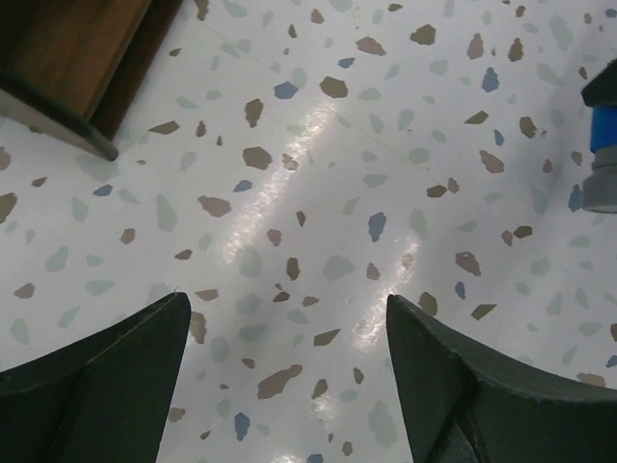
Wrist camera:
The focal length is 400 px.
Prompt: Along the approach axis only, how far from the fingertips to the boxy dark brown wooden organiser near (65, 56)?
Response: approximately 124mm

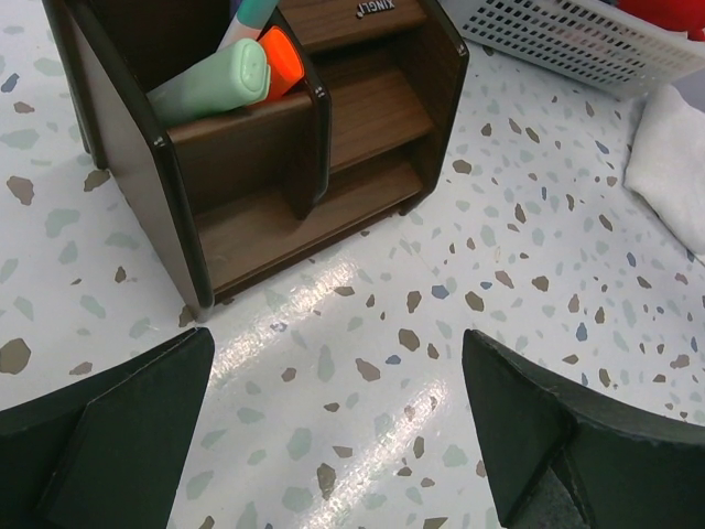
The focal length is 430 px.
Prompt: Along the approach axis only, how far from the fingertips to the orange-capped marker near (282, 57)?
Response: approximately 111mm

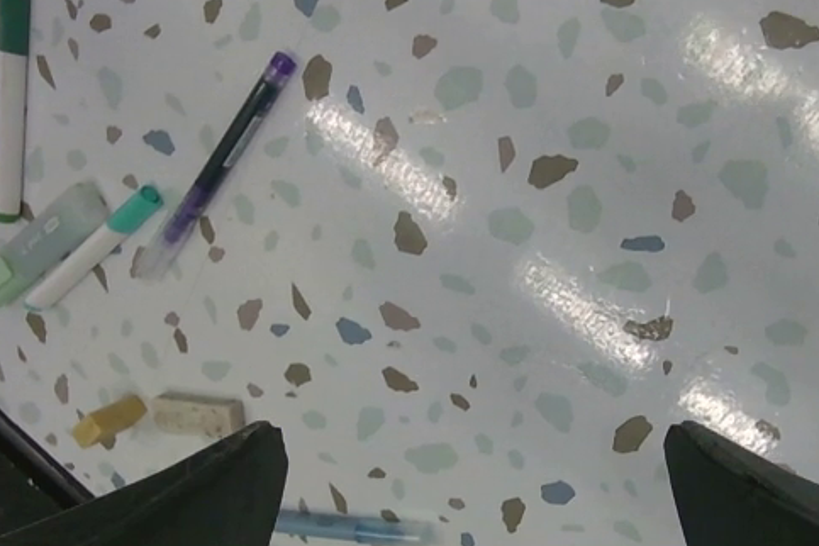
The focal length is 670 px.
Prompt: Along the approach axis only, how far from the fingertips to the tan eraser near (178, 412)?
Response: approximately 122mm

